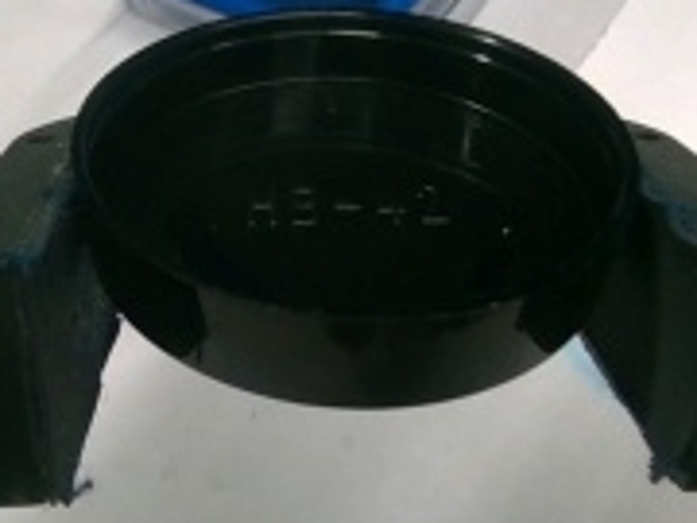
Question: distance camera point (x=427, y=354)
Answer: 0.073 m

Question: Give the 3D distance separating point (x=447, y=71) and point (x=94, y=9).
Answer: 0.173 m

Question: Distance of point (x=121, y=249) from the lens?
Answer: 0.080 m

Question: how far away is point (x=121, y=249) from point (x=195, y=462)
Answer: 0.099 m

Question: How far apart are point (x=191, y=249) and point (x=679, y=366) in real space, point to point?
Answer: 0.054 m

